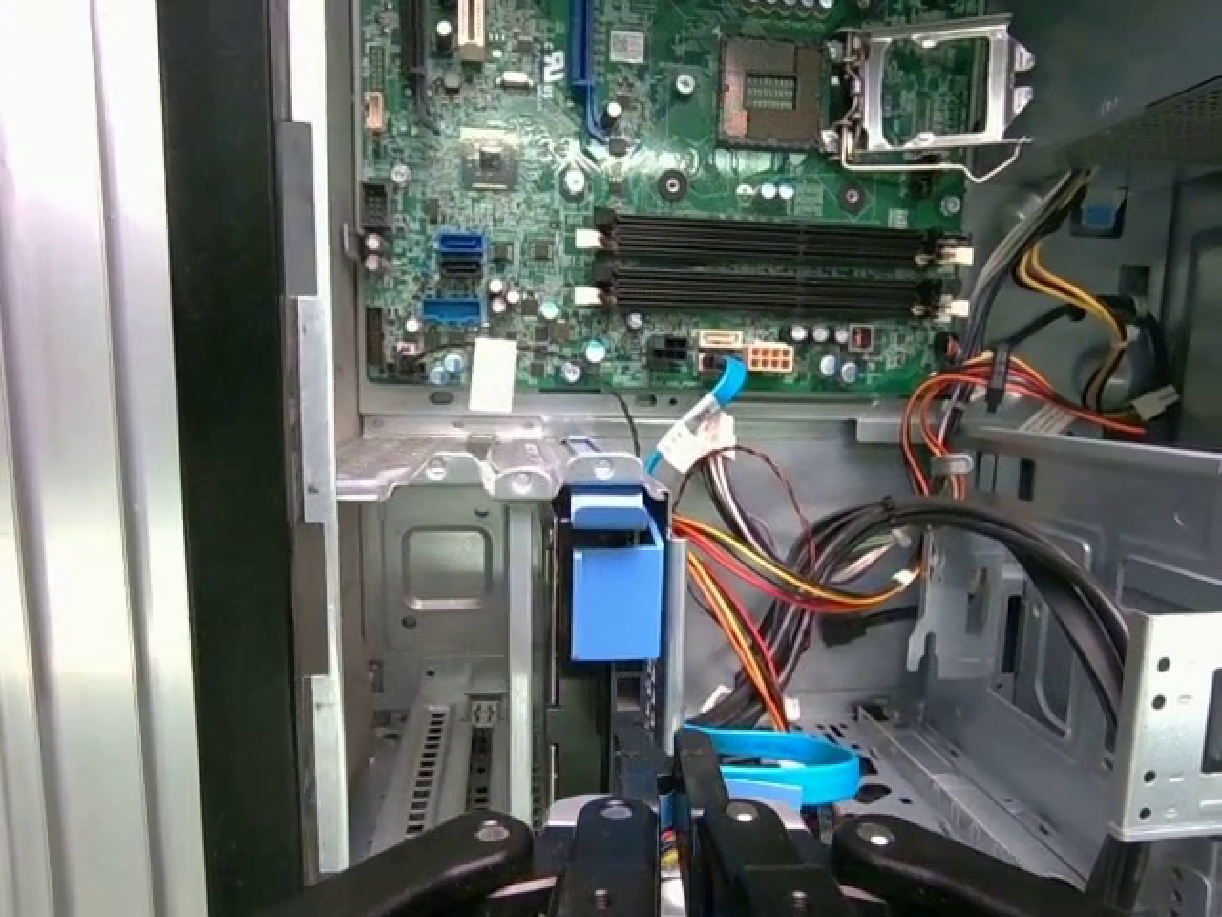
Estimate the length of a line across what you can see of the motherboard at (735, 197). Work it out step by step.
True size ~ 24.4 cm
Edge pixels: (359, 197), (961, 197)
Apparent size = 961 - 359 = 602 px
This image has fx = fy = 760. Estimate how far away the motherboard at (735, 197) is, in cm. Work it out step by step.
Depth = focal length * true size / apparent size = 760 * 24.4 / 602 = 30.8 cm
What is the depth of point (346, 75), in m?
0.273
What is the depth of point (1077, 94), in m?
0.265
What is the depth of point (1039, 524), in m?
0.273
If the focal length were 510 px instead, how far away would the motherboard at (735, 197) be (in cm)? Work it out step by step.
Depth = focal length * true size / apparent size = 510 * 24.4 / 602 = 20.7 cm
